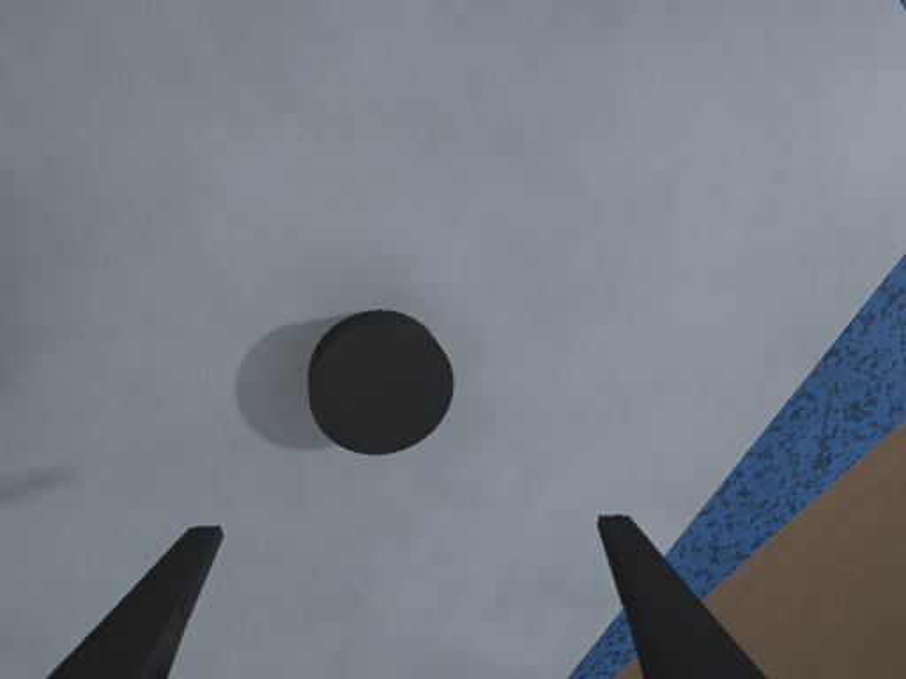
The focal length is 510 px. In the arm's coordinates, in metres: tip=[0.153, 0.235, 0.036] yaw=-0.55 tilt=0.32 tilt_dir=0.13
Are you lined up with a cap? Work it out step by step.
Cap: at (379, 382)
Spot straight below the gripper: (376, 406)
Error right in the image ≈ 0.002 m
Error up in the image ≈ 0.010 m
Image right, in the arm's axes = (cos(yaw), sin(yaw)) = (cos(-0.55), sin(-0.55)) = (0.853, -0.523)
Image up, in the arm's axes = (-sin(yaw), cos(yaw)) = (0.523, 0.853)
Move = error right · image right + error up · image up = 0.002 · (0.853, -0.523) + 0.010 · (0.523, 0.853) = (0.007, 0.007) m
New position = tip + move = (0.153, 0.235) + (0.007, 0.007) = (0.160, 0.242) m
Distance to move = √(0.007² + 0.007²) = 0.010 m
Lined up (within 0.02 m)? 0.010 < 0.02, so yes
